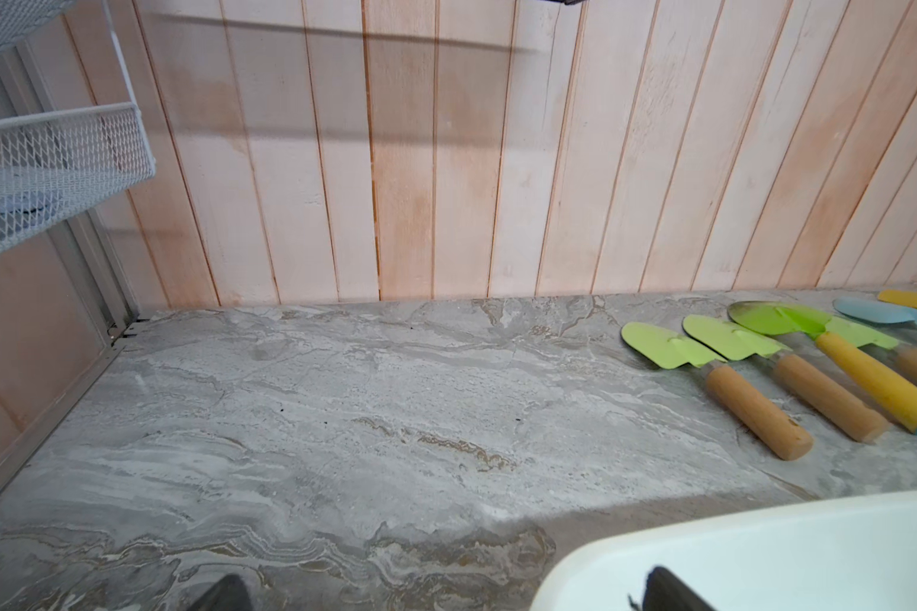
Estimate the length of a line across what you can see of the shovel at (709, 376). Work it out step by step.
True size ≈ 16.9 cm
Edge pixels: (636, 322), (808, 450)
Size in the image = √((808 - 636)² + (450 - 322)²) = 214 px
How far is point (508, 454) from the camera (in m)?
0.272
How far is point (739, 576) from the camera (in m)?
0.171
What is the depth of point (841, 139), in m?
0.464
